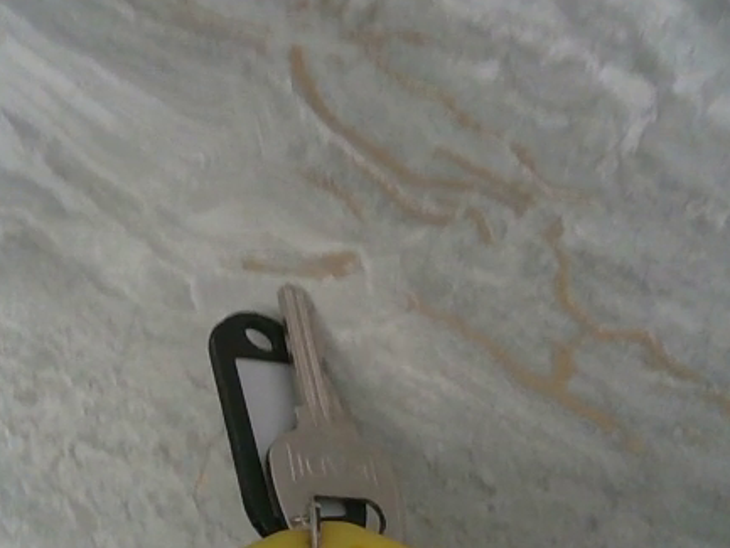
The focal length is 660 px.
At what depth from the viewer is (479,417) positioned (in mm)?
121

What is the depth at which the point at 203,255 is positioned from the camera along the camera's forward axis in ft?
0.44

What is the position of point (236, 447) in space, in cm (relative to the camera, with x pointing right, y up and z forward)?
(-2.2, -2.9, 10.9)

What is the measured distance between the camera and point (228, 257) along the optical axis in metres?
0.13

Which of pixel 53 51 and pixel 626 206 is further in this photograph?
pixel 53 51

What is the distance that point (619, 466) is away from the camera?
0.12 m

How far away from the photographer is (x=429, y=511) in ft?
0.38

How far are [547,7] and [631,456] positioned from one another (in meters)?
0.09

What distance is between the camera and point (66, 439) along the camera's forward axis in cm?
12.4

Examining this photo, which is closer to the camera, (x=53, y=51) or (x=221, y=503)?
(x=221, y=503)

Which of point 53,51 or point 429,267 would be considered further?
point 53,51

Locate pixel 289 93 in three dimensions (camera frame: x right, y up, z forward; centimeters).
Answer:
(-1.7, 3.9, 14.4)

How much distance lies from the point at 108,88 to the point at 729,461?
14.5 cm

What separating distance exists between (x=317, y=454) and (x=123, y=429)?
0.04 m

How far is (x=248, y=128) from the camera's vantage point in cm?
14.2

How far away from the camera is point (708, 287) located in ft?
0.41

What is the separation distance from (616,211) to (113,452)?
108mm
